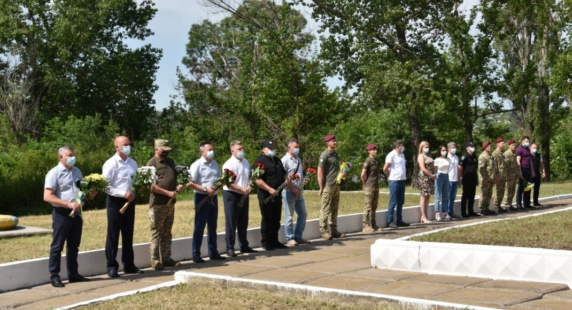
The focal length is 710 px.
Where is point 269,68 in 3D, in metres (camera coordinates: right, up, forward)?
(-0.70, 3.58, 29.41)

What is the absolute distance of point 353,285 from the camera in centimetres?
861

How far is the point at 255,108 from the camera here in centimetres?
3453

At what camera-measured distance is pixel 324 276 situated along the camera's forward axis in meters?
9.30

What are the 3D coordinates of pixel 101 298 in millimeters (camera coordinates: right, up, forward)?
(-2141, -1669, 8242)

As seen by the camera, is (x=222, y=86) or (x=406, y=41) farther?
(x=222, y=86)

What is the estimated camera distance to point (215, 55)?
184 ft

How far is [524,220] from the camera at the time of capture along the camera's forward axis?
1370 centimetres

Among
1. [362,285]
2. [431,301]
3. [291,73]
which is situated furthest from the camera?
[291,73]

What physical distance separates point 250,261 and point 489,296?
14.0 feet

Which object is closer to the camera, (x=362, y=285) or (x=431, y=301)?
(x=431, y=301)

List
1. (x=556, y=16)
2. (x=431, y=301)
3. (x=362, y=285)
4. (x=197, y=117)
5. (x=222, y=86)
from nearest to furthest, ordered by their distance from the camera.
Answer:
(x=431, y=301) → (x=362, y=285) → (x=556, y=16) → (x=197, y=117) → (x=222, y=86)

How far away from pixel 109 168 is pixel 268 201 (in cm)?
317

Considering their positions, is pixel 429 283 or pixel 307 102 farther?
pixel 307 102

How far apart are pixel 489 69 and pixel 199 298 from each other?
28.9m

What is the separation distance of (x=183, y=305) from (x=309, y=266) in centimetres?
276

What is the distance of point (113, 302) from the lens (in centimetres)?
801

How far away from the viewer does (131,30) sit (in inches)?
1689

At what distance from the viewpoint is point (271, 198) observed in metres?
12.3

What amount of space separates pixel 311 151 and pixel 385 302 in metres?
20.6

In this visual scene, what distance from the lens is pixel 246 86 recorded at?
1603 inches

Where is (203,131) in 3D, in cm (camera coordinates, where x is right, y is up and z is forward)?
(-478, 135, 4100)

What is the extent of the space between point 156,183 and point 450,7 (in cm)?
2415
